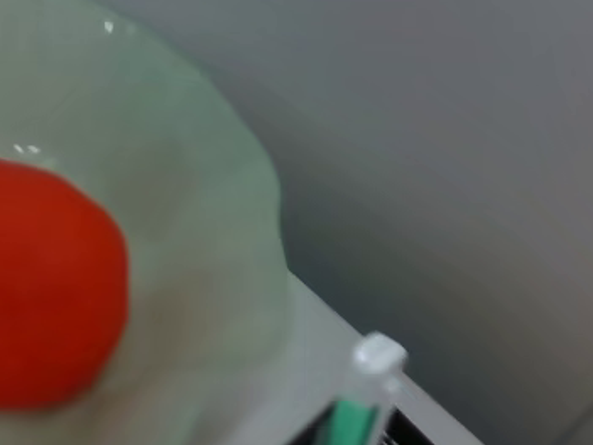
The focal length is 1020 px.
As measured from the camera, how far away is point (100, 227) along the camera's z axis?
0.320m

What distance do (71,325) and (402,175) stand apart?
0.152 meters

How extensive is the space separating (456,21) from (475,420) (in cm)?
18.6

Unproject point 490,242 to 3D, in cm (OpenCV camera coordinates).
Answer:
(7.6, 0.8, 39.8)

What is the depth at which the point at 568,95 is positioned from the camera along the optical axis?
345 millimetres

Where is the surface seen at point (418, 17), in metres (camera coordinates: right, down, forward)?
(0.043, -0.073, 0.361)

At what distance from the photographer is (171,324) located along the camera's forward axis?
352mm

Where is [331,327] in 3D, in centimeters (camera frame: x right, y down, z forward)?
(1.4, 4.1, 40.5)

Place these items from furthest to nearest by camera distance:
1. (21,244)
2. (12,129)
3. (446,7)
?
(12,129), (446,7), (21,244)

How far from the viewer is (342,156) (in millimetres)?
417

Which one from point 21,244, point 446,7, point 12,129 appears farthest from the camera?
point 12,129

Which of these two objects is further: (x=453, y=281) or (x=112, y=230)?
(x=453, y=281)

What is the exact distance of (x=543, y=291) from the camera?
396mm

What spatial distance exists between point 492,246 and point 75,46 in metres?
0.178

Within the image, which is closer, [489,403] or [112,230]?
[112,230]

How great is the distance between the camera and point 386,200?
16.38 inches

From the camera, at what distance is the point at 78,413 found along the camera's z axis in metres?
0.340

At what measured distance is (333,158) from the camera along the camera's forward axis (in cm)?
42.0

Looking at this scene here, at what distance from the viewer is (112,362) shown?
351mm

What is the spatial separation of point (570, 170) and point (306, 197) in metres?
0.123

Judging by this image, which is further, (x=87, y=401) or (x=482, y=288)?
(x=482, y=288)

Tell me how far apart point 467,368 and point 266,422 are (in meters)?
0.110
